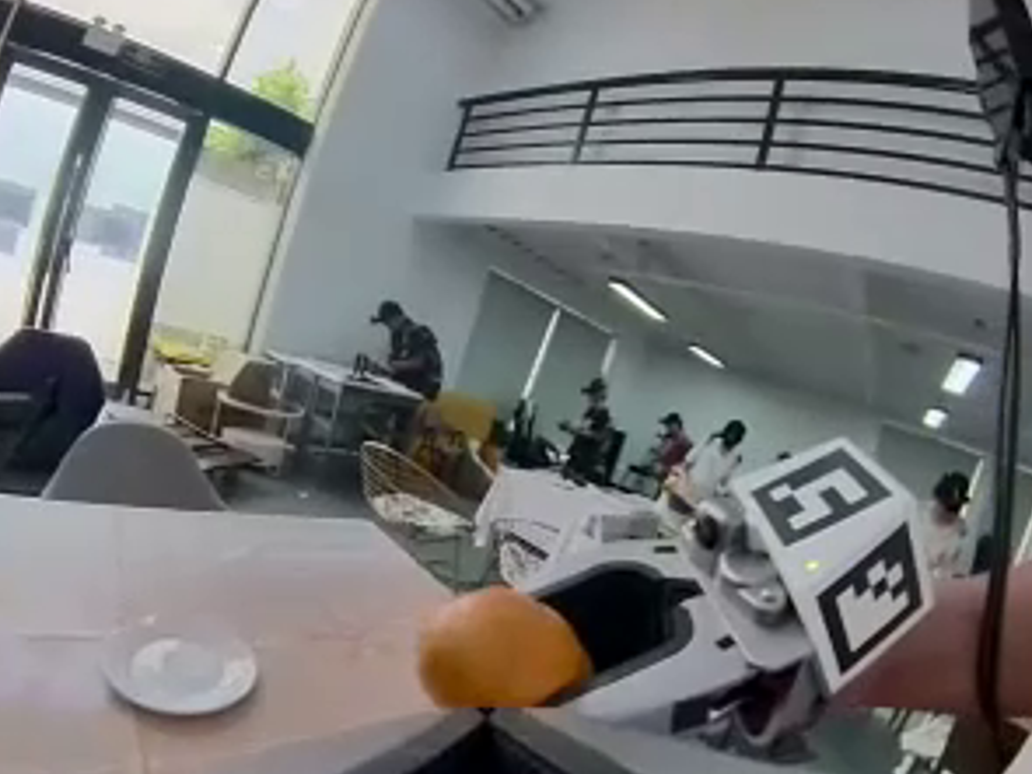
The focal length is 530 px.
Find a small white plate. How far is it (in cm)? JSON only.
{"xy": [159, 670], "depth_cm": 44.4}
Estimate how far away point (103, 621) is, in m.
0.480
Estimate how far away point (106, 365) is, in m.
3.776
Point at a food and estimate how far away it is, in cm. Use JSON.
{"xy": [495, 646], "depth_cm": 19.8}
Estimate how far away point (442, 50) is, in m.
4.485
